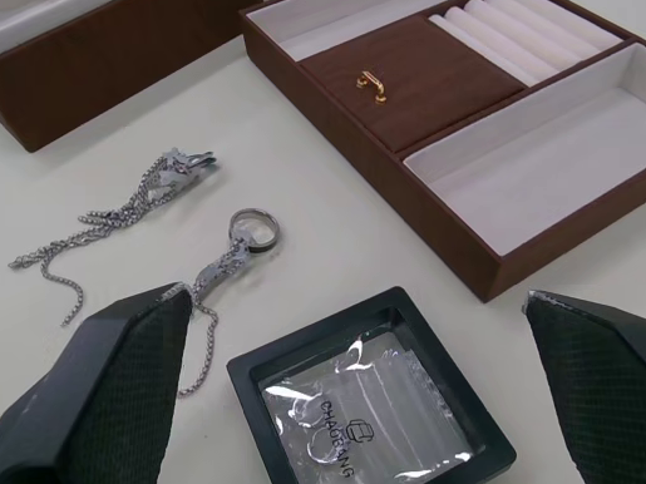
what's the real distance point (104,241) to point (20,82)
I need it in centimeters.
9 cm.
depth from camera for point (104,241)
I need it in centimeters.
22 cm.
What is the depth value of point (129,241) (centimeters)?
22 cm.
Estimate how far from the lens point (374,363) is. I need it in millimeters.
170 mm.
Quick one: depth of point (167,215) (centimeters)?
23 cm.
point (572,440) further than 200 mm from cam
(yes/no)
No.
